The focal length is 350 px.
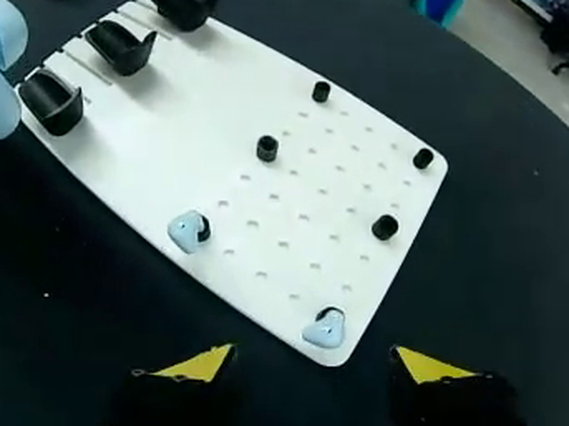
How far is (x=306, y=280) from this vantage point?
0.179 metres

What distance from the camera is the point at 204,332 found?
16.9cm

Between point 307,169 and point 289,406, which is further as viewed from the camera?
point 307,169

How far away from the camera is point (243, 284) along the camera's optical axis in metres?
0.174

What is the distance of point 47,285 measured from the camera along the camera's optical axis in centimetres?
16.3

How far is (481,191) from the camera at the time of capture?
0.229 m

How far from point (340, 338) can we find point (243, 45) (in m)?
0.212

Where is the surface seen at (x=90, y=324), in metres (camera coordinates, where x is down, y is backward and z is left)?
(0.058, -0.160, 0.105)

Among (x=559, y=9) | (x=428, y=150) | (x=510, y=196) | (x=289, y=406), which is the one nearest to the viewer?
(x=289, y=406)

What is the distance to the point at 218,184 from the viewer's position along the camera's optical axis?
193 mm

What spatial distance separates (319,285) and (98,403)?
136 mm

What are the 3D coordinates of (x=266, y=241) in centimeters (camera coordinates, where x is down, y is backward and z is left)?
(1.5, -18.4, 1.0)

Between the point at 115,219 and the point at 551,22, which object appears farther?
the point at 551,22

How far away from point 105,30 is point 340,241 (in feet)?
0.694

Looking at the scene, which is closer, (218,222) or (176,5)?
(218,222)

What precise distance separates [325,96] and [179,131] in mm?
97

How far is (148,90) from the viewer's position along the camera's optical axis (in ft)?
0.701

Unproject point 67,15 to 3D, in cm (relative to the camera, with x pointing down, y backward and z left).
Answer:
(-19.0, -25.1, 21.4)

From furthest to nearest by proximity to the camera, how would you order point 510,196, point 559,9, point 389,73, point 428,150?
point 559,9, point 389,73, point 510,196, point 428,150

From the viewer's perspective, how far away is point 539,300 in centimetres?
20.0

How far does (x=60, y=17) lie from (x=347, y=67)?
28.0 cm

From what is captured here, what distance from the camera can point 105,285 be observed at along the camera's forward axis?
0.557ft

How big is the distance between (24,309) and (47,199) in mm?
68
